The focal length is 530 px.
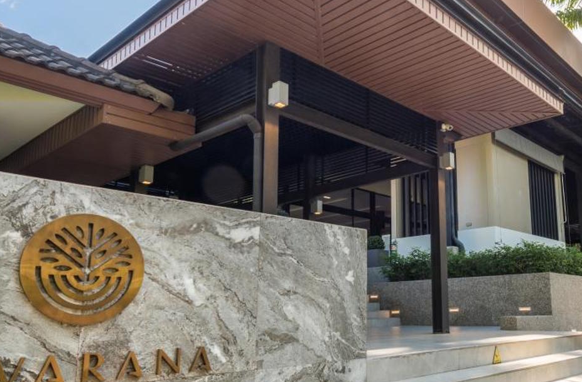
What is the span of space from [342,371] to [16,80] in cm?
366

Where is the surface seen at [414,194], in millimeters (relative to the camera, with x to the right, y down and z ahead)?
(2795, 71, 11590)

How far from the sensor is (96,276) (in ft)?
7.62

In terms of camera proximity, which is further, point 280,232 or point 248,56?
point 248,56

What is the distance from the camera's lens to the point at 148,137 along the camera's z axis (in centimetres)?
652

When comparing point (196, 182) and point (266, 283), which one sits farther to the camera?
point (196, 182)

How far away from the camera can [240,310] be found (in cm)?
264

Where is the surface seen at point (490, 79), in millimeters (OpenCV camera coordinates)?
(2359, -1325, 5935)

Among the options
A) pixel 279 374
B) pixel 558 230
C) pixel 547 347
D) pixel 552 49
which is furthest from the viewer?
pixel 558 230

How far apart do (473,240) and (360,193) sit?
170 inches

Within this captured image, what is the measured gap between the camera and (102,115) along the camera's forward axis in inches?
219

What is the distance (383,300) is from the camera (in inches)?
378

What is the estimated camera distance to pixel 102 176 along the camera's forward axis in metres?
8.84

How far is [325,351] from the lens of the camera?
287 centimetres

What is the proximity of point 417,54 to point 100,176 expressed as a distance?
17.7 ft

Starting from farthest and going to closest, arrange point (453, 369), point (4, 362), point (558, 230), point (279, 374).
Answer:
point (558, 230)
point (453, 369)
point (279, 374)
point (4, 362)

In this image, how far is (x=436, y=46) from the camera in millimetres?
5329

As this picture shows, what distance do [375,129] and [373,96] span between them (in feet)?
1.40

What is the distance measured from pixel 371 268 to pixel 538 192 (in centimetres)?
517

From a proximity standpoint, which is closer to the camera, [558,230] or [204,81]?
[204,81]

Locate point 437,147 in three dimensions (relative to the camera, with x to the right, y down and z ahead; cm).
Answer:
(212, -63, 740)

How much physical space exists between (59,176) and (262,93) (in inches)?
175

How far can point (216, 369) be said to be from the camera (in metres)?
2.52
